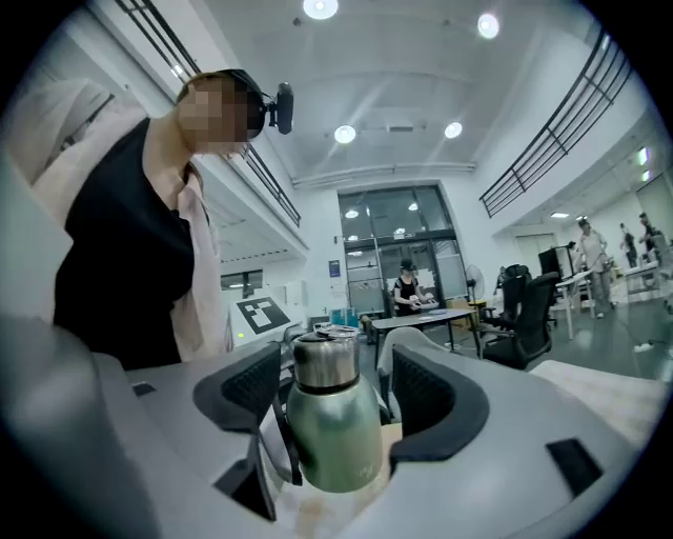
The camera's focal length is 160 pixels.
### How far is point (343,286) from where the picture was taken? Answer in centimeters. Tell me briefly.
From the lens, point (343,286) is about 405.1cm away.

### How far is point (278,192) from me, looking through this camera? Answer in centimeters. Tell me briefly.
From the viewpoint of this photo, point (278,192) is 329.0cm away.

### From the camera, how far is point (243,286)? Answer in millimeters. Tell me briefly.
The camera sees point (243,286) at a depth of 4743mm.

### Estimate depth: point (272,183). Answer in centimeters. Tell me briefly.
Looking through the camera, point (272,183) is about 305.4cm away.

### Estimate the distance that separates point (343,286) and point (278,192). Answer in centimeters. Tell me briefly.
A straight line from point (343,286) to point (278,192) would be 277.7cm long.

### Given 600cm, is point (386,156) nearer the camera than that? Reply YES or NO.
YES

